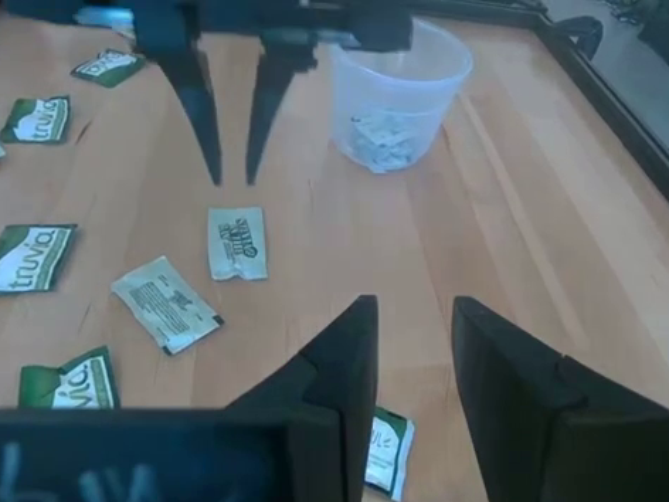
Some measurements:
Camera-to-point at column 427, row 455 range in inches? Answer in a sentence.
It's roughly 8.7 inches from the lens.
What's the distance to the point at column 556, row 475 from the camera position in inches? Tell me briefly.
Maybe 2.3 inches.
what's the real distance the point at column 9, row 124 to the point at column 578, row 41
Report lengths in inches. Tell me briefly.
Estimated: 23.9 inches.
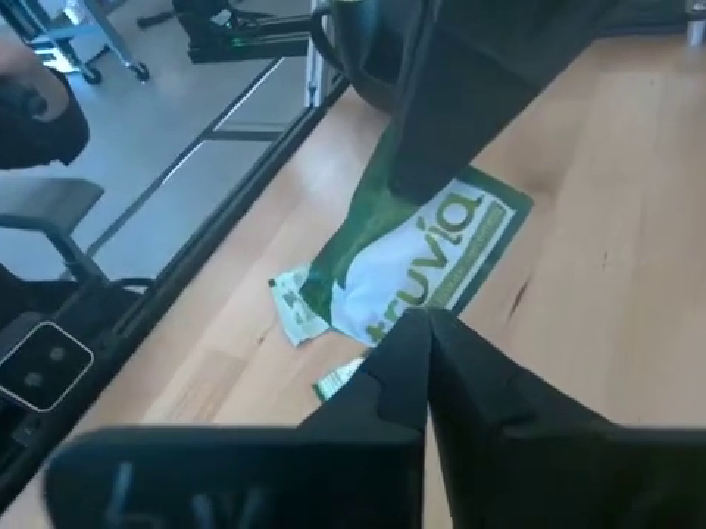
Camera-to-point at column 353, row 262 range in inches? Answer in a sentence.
It's roughly 4.4 inches from the lens.
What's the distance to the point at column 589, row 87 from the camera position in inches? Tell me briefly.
Maybe 14.2 inches.
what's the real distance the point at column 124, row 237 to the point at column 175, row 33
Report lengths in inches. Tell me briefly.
Estimated: 96.1 inches.
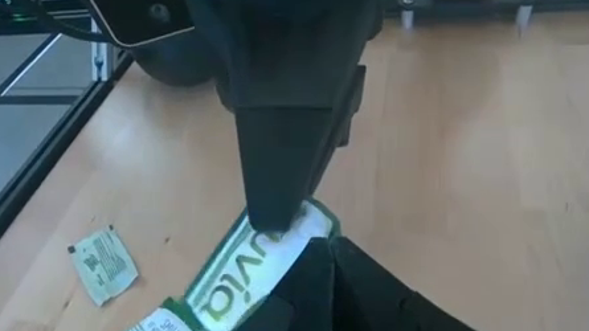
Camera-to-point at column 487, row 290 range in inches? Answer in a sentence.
It's roughly 9.4 inches from the lens.
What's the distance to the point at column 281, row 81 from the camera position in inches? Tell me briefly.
Maybe 5.1 inches.
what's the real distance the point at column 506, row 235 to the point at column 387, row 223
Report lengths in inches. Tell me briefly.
Estimated: 2.8 inches.
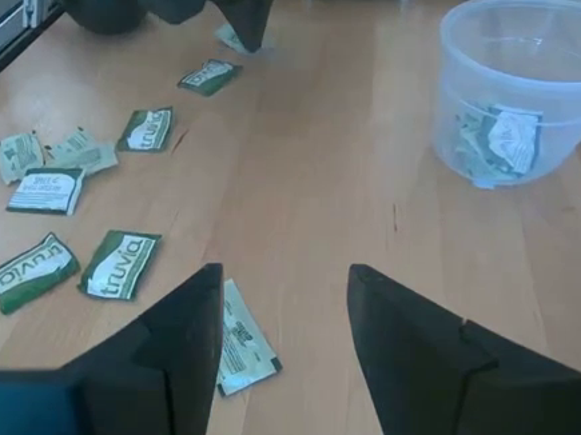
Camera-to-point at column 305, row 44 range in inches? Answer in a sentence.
It's roughly 17.2 inches from the lens.
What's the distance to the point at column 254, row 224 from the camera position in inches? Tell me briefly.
Maybe 11.1 inches.
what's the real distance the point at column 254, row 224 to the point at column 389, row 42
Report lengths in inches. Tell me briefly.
Estimated: 10.3 inches.
